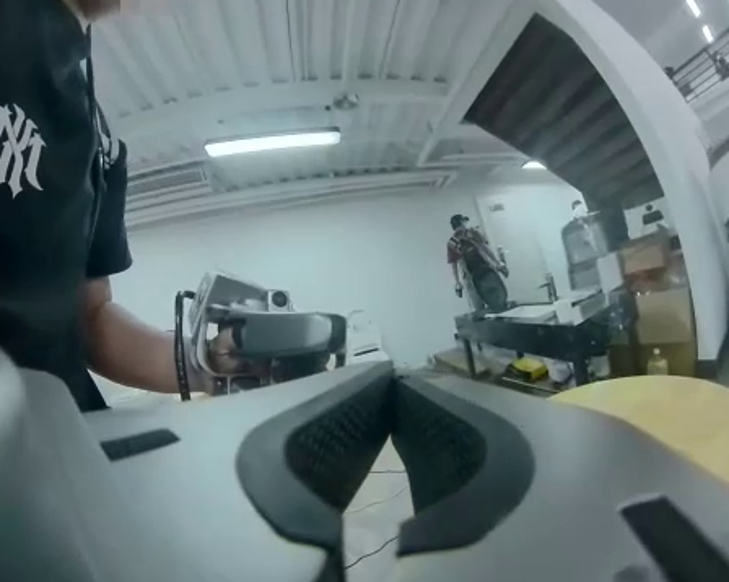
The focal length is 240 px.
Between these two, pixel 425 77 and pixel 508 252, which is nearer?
pixel 425 77

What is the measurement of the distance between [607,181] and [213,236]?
4.890 meters

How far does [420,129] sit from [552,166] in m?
1.605

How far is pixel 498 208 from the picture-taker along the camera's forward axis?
3505mm

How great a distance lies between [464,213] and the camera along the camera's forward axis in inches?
134.31

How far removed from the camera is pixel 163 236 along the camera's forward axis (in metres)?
2.872

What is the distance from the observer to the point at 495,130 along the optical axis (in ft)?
6.628

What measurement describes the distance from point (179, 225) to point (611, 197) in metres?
5.576

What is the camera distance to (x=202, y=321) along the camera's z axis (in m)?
0.208

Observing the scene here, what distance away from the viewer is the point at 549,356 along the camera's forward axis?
2.782 feet

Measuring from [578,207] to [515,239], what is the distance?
1.716 metres

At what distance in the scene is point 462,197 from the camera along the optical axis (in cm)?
343.6

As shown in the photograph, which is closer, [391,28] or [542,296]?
[391,28]

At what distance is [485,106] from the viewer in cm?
178.3

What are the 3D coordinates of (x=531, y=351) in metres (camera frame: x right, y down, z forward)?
(0.721, 0.295, 0.959)

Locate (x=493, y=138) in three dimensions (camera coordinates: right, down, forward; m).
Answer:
(1.617, -1.871, 2.461)

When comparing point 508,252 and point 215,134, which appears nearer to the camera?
point 215,134
